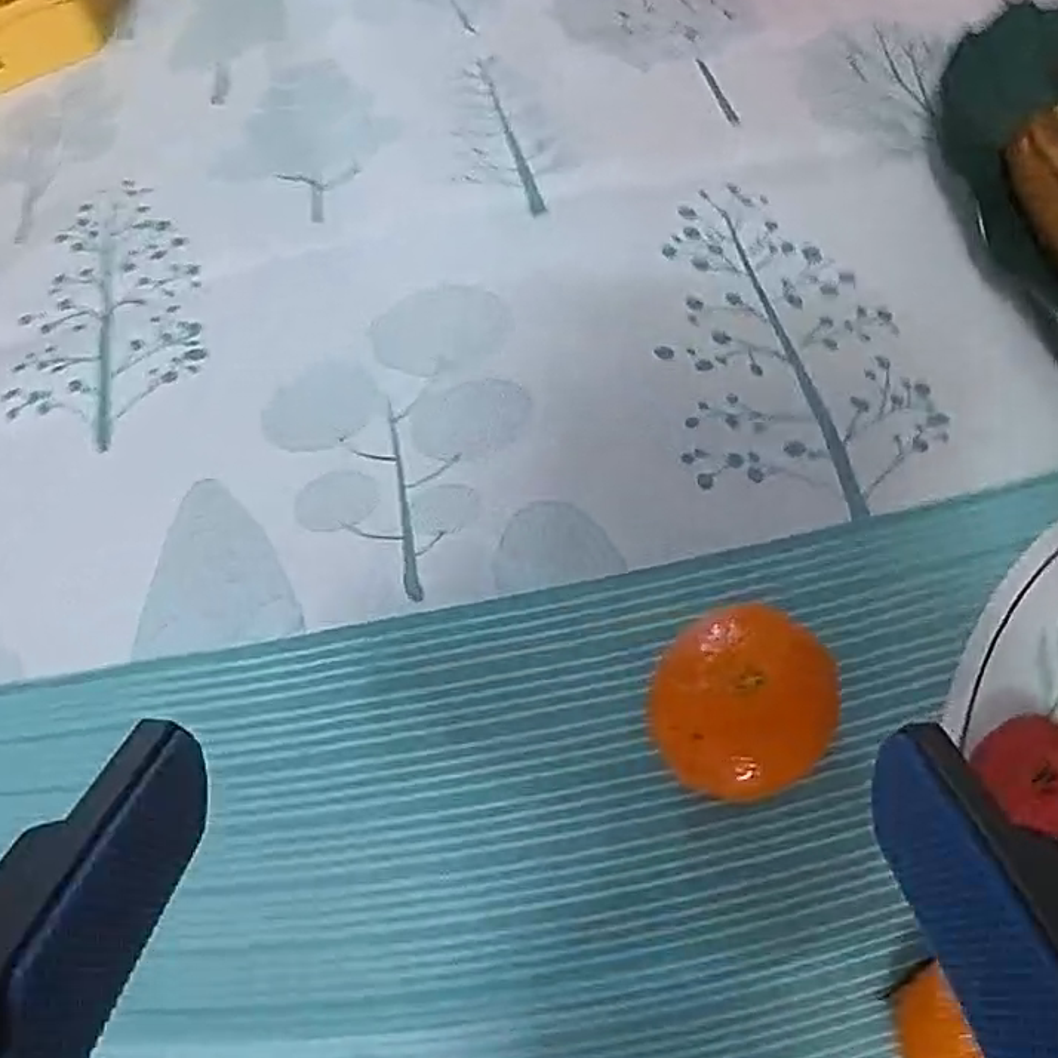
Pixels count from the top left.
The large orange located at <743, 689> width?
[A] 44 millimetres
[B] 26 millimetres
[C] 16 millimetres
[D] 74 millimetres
[A] 44 millimetres
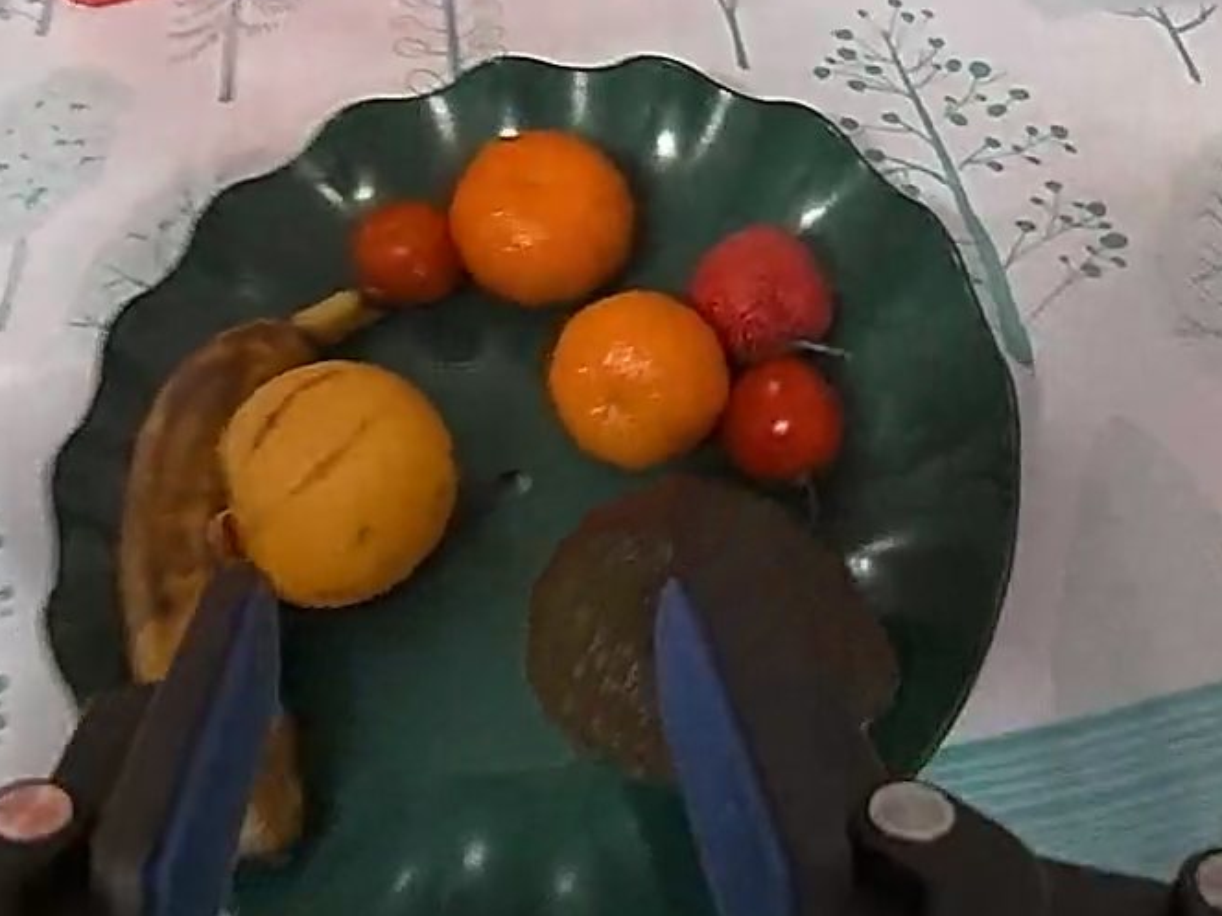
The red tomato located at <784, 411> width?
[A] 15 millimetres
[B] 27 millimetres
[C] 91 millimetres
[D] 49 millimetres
[B] 27 millimetres
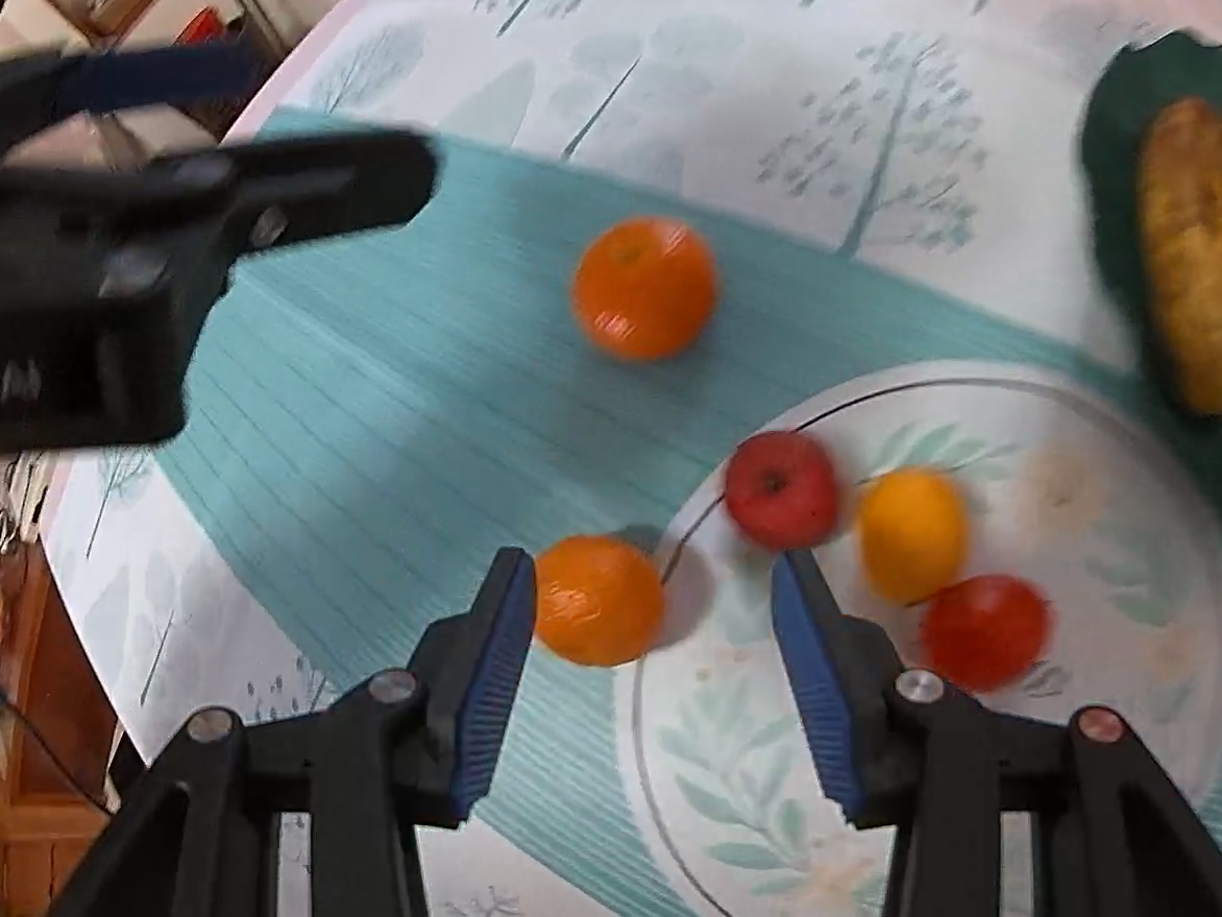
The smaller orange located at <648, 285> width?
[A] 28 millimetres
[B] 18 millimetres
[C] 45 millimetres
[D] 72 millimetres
[C] 45 millimetres
